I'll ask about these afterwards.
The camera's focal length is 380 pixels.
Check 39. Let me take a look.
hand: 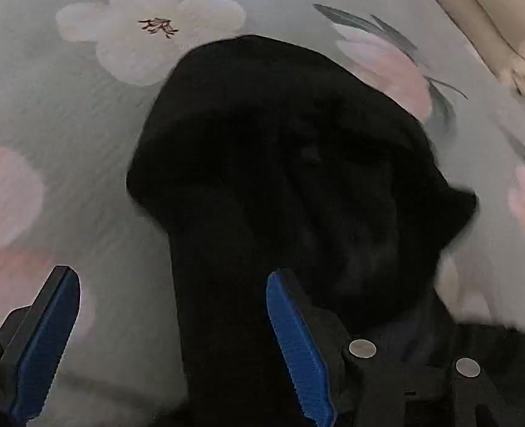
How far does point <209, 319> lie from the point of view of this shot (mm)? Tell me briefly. Along the camera's viewing axis, point <209, 319> is 192 mm out.
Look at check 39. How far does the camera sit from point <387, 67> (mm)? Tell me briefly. The z-distance from the camera to point <387, 67> is 439 mm.
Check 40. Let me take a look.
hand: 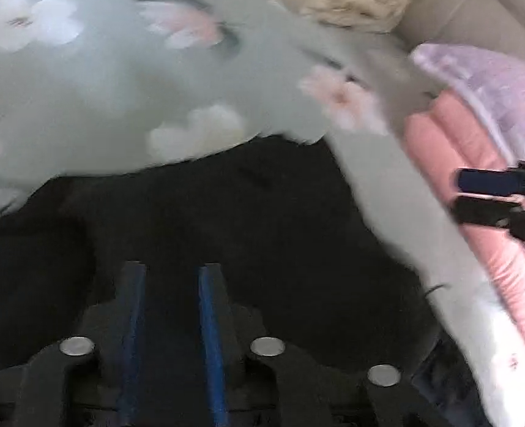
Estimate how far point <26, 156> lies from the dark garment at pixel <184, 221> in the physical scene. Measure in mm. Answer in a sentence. The distance separating the dark garment at pixel <184, 221> and point <26, 156> is roughly 182 mm.
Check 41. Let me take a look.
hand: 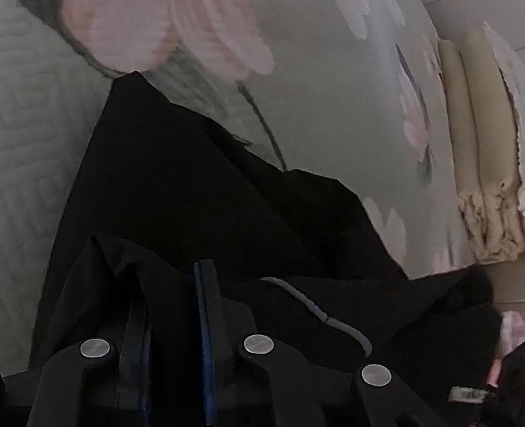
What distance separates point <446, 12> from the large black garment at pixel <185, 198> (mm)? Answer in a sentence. distance from point <446, 12> to the large black garment at pixel <185, 198> is roughly 2079 mm
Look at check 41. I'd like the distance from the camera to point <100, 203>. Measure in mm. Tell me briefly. Looking through the camera, point <100, 203> is about 129 mm away.
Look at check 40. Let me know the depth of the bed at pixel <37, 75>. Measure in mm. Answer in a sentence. From the lens, the bed at pixel <37, 75> is about 398 mm away.
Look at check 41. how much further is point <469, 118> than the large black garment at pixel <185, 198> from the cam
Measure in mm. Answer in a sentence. From the camera, point <469, 118> is more distant than the large black garment at pixel <185, 198> by 777 mm.
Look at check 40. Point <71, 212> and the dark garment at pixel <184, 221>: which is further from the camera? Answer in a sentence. Comparing how far point <71, 212> and the dark garment at pixel <184, 221> are from the camera, the farther is the dark garment at pixel <184, 221>.
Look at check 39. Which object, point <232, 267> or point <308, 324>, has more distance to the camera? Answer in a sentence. Of the two, point <232, 267> and point <308, 324>, the farther is point <232, 267>.
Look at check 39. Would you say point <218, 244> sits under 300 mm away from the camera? Yes.
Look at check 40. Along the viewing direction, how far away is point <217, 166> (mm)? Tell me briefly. The photo places point <217, 166> at a depth of 426 mm.
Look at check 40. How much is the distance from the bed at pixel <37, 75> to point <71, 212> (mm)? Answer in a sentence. Between the bed at pixel <37, 75> and point <71, 212>, the distance is 225 mm.
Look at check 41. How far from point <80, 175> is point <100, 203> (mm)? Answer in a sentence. A straight line from point <100, 203> to point <80, 175> would be 15 mm long.
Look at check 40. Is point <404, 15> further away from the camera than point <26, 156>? Yes.
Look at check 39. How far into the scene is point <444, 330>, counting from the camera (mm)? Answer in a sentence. Seen from the camera, point <444, 330> lies at a depth of 250 mm.
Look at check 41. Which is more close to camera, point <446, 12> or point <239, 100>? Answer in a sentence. Comparing point <446, 12> and point <239, 100>, the smaller distance from the camera belongs to point <239, 100>.
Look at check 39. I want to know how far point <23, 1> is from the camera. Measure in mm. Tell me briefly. Point <23, 1> appears at a camera distance of 275 mm.
